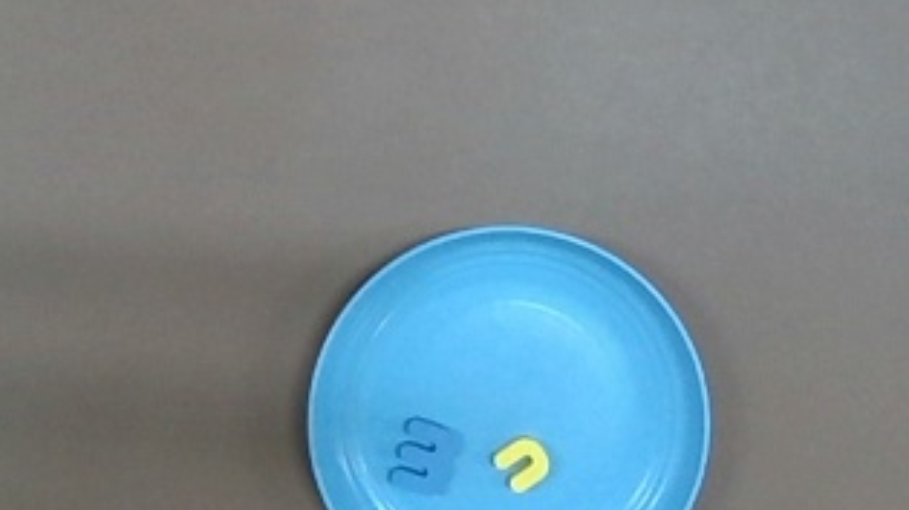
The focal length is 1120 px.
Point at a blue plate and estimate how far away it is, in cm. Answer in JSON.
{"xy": [512, 416], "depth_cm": 56.3}
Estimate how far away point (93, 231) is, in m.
0.570
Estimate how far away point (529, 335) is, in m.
0.561
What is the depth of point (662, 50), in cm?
55.9
